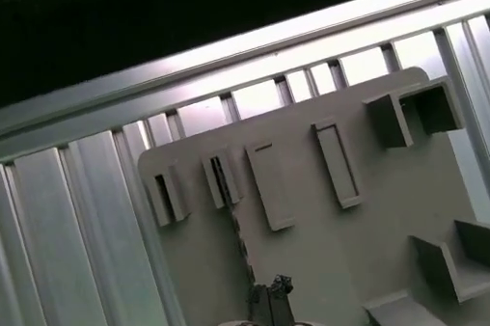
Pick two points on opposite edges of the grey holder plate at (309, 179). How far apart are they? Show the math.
Real size ≈ 20.6 cm
Edges: (178, 297), (470, 206)
Size in the image = √((470 - 178)² + (297 - 206)²) = 306 px
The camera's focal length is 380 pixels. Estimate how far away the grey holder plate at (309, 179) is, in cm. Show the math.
Distance from the camera = focal length · real size / size in the image = 380 · 20.6 / 306 = 25.6 cm
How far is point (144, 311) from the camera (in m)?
0.258
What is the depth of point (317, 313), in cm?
25.3
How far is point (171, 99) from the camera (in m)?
0.266
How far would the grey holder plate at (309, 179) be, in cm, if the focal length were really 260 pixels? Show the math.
Distance from the camera = focal length · real size / size in the image = 260 · 20.6 / 306 = 17.5 cm
